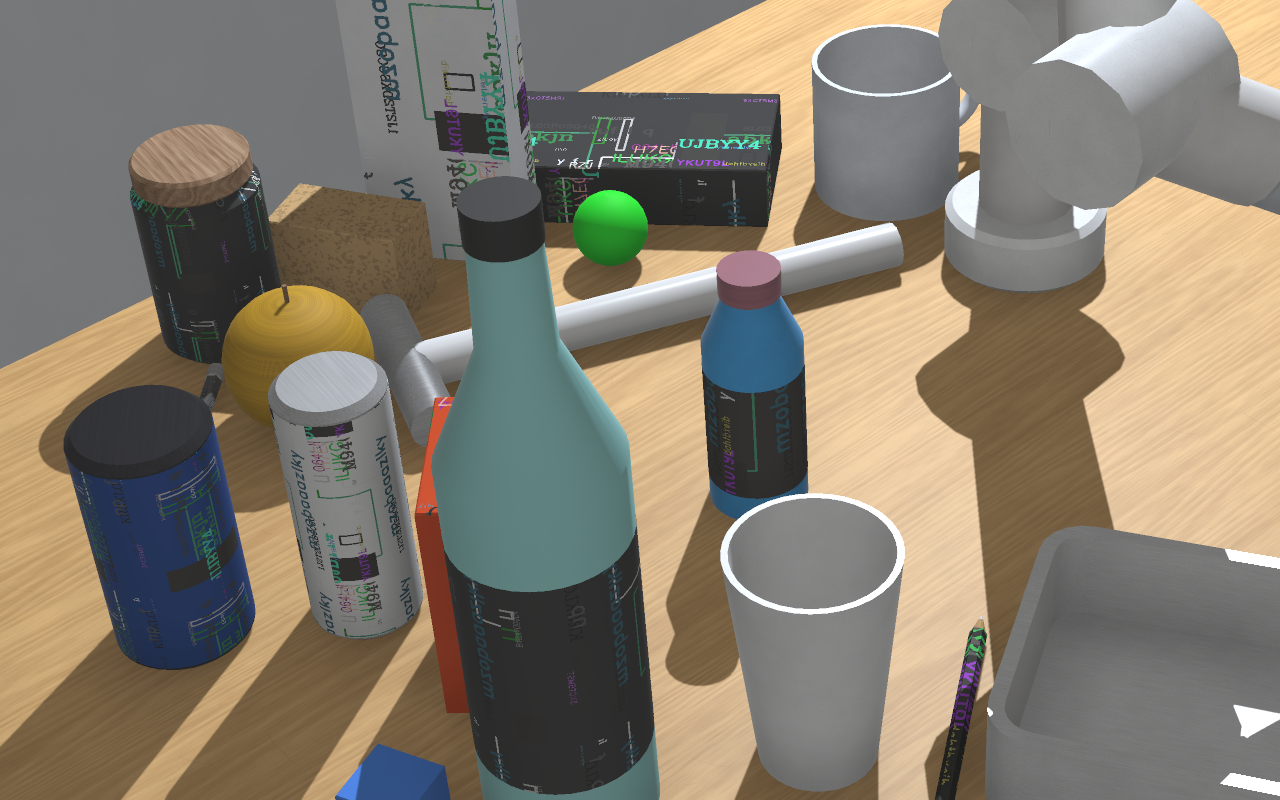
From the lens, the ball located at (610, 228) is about 1.29 m away.
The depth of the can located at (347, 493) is 1.02 m.
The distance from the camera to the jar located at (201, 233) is 1.21 m.
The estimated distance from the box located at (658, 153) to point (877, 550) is 0.44 m.
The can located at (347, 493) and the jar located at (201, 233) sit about 0.25 m from each other.
